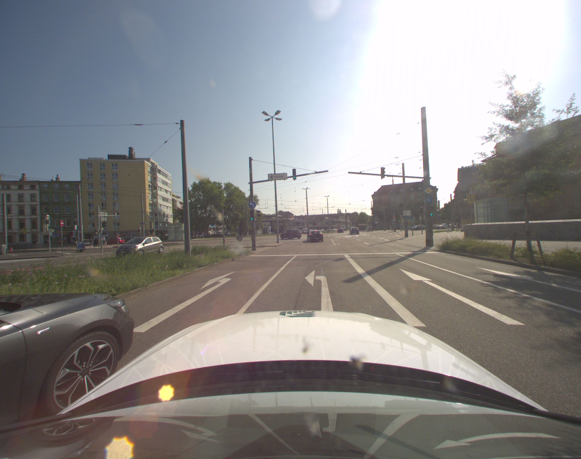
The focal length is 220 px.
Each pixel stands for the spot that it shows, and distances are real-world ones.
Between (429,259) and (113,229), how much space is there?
245ft

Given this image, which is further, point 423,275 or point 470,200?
point 470,200

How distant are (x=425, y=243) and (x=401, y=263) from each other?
41.9 ft

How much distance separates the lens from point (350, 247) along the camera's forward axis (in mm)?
18334

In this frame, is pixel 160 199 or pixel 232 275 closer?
pixel 232 275

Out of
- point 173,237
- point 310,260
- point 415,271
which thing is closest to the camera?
point 415,271

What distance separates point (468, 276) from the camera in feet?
21.7

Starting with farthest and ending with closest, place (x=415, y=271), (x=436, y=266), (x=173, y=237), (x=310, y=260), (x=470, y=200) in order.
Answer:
(x=173, y=237), (x=470, y=200), (x=310, y=260), (x=436, y=266), (x=415, y=271)

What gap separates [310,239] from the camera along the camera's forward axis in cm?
2678

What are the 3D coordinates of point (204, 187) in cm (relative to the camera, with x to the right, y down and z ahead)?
(-2982, -1319, 7181)

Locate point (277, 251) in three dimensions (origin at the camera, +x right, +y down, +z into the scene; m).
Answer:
(-1.25, 1.69, 15.81)

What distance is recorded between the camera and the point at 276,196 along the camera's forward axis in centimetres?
2438

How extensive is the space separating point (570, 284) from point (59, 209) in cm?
8665

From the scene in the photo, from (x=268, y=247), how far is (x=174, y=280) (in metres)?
13.4

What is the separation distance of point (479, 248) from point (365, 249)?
6.52 m

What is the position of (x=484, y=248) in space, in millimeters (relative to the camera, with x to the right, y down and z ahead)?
(9495, 1011, 10876)

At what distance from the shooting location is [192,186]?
72792 mm

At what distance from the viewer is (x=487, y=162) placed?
32.2 feet

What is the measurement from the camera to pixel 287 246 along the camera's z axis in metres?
20.5

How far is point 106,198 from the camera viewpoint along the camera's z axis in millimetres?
59235

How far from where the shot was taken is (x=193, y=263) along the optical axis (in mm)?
8649

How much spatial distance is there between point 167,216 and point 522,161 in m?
83.1

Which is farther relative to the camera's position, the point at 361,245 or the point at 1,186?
the point at 1,186
